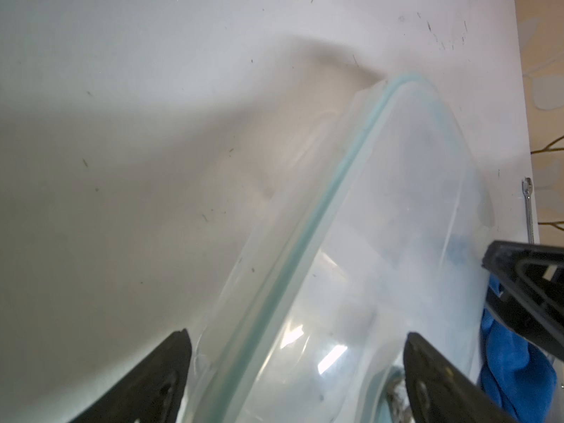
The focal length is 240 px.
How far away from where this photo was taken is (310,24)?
160 millimetres

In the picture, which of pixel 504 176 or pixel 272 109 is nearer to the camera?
pixel 272 109

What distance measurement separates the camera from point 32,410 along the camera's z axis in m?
0.09

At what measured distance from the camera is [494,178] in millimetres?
319

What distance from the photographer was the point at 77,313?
101mm

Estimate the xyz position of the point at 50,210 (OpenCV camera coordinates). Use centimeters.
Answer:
(-8.9, 0.0, 9.7)

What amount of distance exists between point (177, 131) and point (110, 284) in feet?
0.23

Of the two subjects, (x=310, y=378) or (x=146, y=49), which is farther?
(x=310, y=378)

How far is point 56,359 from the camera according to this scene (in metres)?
0.10

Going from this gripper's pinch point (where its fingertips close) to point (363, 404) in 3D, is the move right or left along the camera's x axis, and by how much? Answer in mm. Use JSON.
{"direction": "right", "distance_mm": 56}

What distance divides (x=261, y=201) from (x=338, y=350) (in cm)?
11.2

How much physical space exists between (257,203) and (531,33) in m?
0.66

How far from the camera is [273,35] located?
145 millimetres

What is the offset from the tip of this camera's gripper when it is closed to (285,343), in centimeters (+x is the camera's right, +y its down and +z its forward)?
(-0.4, 2.4, 4.8)

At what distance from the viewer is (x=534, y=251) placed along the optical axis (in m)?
0.13

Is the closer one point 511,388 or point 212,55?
point 212,55

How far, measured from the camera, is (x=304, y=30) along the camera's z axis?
0.16m

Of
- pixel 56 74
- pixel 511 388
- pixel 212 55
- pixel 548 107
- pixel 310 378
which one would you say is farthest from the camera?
pixel 548 107

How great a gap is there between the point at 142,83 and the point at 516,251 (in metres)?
0.22

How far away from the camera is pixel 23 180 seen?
0.09 m

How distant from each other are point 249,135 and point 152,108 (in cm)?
4.7

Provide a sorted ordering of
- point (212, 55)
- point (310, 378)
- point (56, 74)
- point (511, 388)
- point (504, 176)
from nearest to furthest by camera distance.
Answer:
point (56, 74)
point (212, 55)
point (310, 378)
point (511, 388)
point (504, 176)

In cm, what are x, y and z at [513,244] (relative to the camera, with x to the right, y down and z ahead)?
(14.3, 1.9, 13.6)

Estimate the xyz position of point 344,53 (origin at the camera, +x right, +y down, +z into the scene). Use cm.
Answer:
(4.8, -11.2, 17.5)

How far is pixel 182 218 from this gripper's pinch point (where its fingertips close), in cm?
7.6

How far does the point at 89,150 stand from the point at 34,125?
1.7cm

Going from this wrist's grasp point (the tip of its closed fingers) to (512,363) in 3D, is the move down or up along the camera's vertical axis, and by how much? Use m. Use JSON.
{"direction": "down", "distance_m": 0.118}
